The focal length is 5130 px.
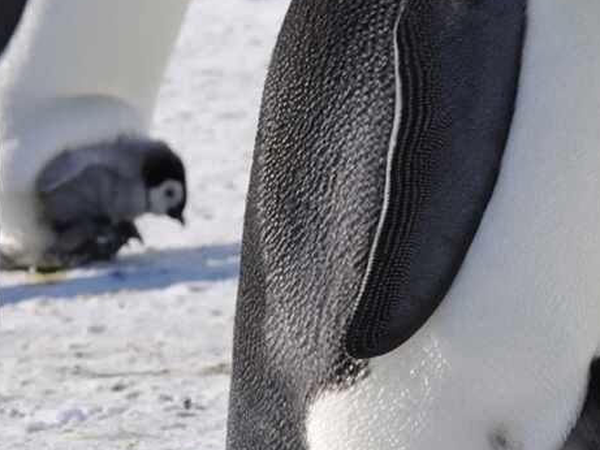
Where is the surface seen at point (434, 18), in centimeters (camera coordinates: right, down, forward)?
(16, -24, 594)

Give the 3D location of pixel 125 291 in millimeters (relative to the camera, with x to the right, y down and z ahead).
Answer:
(-527, 202, 15494)

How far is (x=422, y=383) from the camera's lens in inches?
235

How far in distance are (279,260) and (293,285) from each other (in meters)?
0.06

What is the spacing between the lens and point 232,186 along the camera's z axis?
19.1 m

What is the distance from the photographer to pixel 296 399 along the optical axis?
20.1ft

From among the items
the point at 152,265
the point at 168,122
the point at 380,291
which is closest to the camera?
the point at 380,291

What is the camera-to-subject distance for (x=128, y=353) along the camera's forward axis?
13.2 meters

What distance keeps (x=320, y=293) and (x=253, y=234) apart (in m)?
0.29

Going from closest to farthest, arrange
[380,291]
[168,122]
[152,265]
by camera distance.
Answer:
1. [380,291]
2. [152,265]
3. [168,122]

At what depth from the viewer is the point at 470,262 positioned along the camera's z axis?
19.6 feet

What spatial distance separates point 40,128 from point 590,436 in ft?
35.0

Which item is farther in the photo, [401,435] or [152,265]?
[152,265]

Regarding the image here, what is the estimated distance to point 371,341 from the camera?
585 cm

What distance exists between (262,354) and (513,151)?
1.51 feet

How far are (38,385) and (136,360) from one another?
30.1 inches

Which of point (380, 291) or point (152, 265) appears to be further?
point (152, 265)

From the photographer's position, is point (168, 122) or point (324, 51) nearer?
point (324, 51)

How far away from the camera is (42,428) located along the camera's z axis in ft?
35.5

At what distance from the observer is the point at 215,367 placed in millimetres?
12430

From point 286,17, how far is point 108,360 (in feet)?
21.0

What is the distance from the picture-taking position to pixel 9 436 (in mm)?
10658

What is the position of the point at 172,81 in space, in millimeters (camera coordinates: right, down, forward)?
(-577, -650, 23190)
